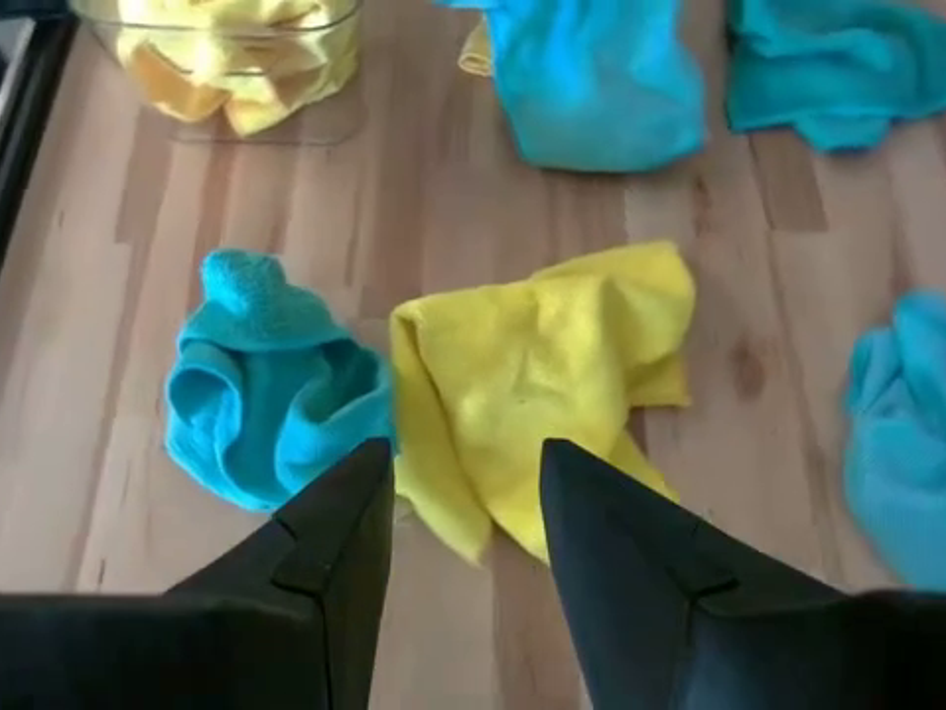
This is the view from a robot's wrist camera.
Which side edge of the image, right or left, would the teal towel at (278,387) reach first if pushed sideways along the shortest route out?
Left
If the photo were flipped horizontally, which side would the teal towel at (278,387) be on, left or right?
Right
